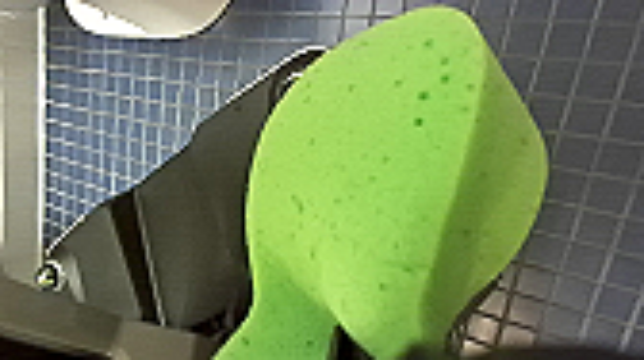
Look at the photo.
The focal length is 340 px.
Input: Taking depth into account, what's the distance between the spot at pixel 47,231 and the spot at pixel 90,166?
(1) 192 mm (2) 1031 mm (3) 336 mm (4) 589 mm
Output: 3
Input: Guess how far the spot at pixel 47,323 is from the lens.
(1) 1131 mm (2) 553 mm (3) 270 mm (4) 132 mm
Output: 3
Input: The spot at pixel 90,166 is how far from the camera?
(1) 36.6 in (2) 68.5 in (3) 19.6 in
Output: 1
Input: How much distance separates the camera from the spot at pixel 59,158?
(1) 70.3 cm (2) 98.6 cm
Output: 2
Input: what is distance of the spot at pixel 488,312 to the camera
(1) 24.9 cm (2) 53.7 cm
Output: 2
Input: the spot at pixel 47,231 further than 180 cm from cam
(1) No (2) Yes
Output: 1
